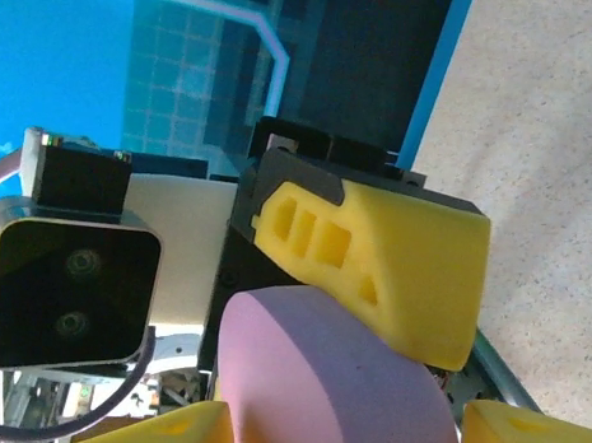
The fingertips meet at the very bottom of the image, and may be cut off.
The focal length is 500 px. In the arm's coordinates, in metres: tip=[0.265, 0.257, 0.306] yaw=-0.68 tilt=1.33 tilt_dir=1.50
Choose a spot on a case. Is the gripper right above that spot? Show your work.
Case: at (338, 414)
Spot straight below the gripper: (346, 424)
Gap right in the picture ≈ 0.016 m
Gap up in the picture ≈ -0.001 m
Picture right, in the arm's axes = (cos(yaw), sin(yaw)) = (cos(-0.68), sin(-0.68)) = (0.778, -0.629)
Picture up, in the arm's axes = (-sin(yaw), cos(yaw)) = (0.629, 0.778)
Move = gap right * picture right + gap up * picture up = 0.016 * (0.778, -0.629) + (-0.001) * (0.629, 0.778) = (0.012, -0.011) m
New position = tip + move = (0.265, 0.257) + (0.012, -0.011) = (0.277, 0.246) m
Length of the move = sqrt(0.012^2 + (-0.011)^2) = 0.016 m
Lined up (within 0.02 m)? 0.016 < 0.02, so yes
